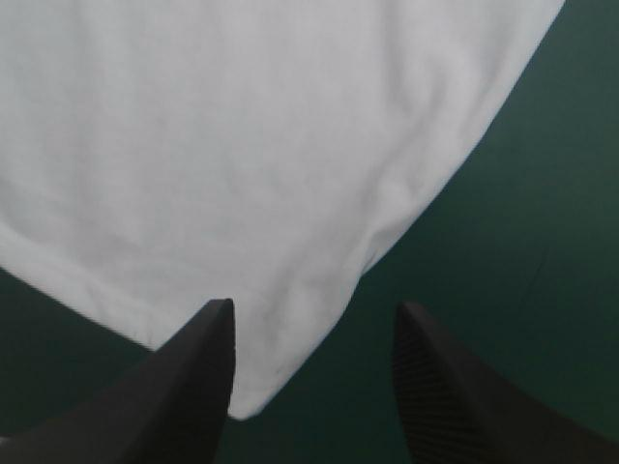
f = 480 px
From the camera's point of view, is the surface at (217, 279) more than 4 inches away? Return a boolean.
true

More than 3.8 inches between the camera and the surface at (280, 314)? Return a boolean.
true

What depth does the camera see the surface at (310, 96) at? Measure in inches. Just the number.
8.5

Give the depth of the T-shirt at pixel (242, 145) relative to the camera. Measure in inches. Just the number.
8.8

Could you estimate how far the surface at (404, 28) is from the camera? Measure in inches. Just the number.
8.0

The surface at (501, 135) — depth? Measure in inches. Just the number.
8.3

